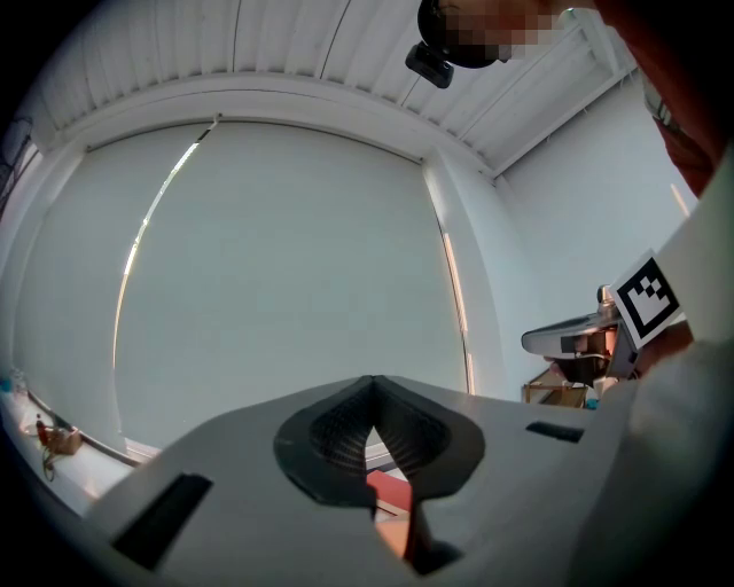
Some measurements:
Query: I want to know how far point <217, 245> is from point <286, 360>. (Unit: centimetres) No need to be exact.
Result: 55cm
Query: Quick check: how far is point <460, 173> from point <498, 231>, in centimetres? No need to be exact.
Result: 60cm
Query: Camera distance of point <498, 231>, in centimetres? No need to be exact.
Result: 116cm
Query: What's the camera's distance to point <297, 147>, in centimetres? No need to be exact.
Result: 89cm
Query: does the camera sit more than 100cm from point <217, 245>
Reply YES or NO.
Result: NO
